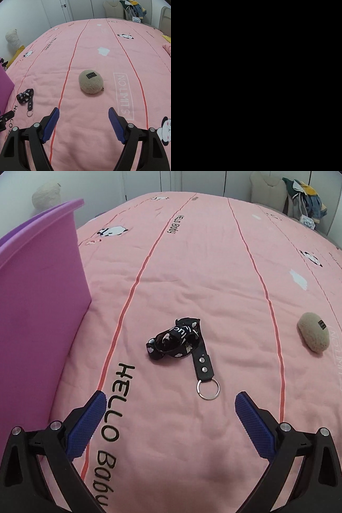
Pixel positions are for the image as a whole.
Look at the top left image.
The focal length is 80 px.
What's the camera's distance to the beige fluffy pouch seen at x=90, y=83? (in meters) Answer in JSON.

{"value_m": 0.210}

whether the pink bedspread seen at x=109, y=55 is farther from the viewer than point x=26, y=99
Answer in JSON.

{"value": true}

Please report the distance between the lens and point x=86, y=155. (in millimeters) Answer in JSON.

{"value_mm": 132}

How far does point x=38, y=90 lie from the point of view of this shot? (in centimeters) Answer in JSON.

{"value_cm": 26.5}

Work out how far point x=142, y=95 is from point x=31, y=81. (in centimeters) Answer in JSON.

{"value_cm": 42.0}

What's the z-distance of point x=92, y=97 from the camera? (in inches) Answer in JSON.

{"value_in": 8.6}

